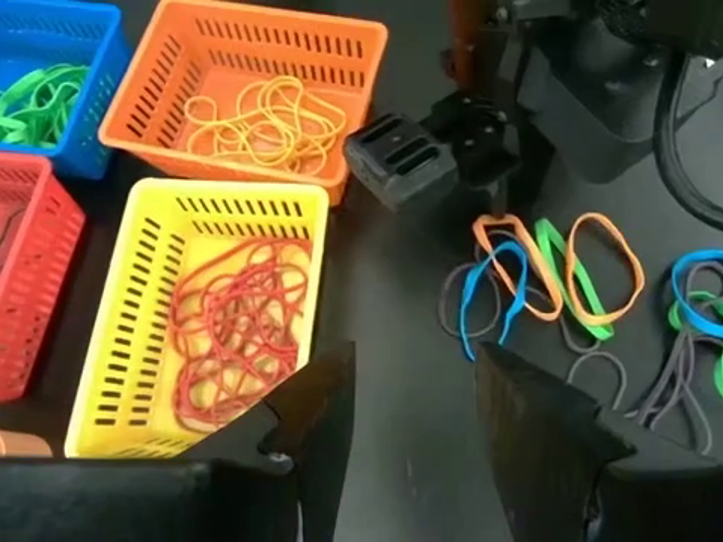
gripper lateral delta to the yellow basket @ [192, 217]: Left by 12 cm.
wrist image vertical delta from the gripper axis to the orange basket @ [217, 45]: Up by 9 cm.
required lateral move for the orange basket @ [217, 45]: Left.
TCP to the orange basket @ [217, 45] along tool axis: 28 cm.
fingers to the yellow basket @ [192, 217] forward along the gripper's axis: 19 cm.
